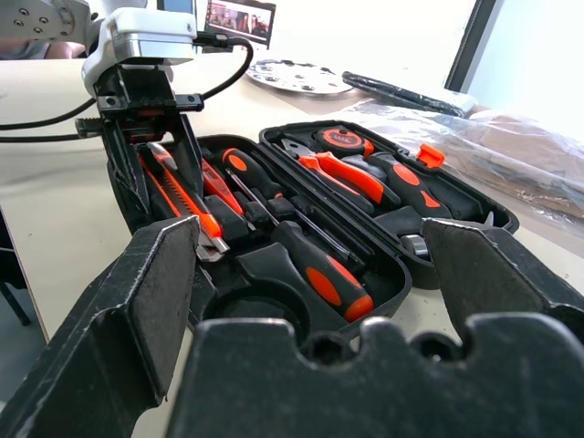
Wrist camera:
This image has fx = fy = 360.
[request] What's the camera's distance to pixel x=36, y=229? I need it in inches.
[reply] 10.3 inches or so.
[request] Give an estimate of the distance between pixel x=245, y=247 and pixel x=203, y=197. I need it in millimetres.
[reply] Straight line: 52 millimetres.
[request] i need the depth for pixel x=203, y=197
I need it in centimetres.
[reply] Roughly 27.1 centimetres.
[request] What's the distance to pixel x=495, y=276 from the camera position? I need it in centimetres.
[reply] The depth is 6.9 centimetres.
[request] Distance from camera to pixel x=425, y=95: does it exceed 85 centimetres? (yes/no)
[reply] no
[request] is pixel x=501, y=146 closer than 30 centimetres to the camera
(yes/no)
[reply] no
